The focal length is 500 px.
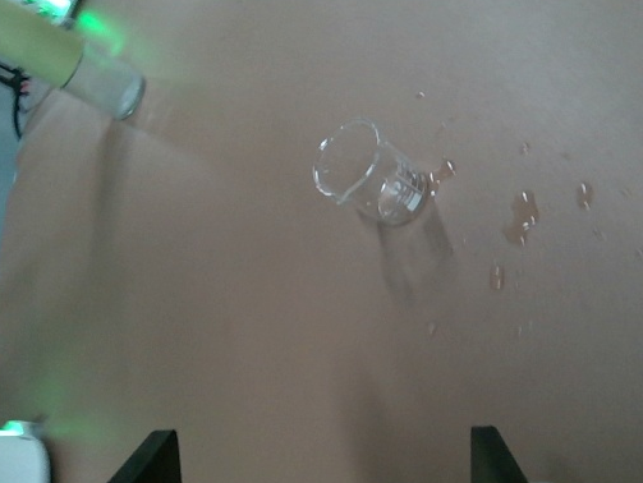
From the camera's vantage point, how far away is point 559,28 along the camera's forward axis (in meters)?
0.297

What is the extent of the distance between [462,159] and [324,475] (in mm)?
220

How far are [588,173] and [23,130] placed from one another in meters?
1.152

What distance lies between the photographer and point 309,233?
0.389 metres

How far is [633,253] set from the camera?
9.02 inches

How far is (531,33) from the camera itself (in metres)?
0.310

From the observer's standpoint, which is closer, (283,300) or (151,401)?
(283,300)

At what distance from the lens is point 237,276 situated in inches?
17.04

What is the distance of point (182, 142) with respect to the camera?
58.1 cm

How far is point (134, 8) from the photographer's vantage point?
0.863 metres

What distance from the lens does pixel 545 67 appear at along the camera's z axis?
0.295 metres

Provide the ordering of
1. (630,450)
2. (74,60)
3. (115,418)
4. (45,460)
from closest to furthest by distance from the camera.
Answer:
(630,450), (115,418), (45,460), (74,60)

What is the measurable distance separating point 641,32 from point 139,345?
0.483 meters

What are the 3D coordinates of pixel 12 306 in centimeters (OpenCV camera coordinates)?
(-47.0, 9.9, 78.4)

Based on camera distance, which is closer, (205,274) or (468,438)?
(468,438)

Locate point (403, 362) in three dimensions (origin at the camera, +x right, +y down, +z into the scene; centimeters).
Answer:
(5.0, 7.3, 29.6)

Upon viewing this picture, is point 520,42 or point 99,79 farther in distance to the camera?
point 99,79

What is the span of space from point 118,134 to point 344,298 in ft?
1.690

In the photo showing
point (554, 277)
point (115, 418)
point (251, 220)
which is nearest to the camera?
point (554, 277)

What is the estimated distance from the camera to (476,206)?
0.973 feet

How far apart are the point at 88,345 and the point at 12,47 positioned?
35.5 cm

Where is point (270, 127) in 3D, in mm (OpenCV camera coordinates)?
(-47, -107, 473)

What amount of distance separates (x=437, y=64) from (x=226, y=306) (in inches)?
10.14
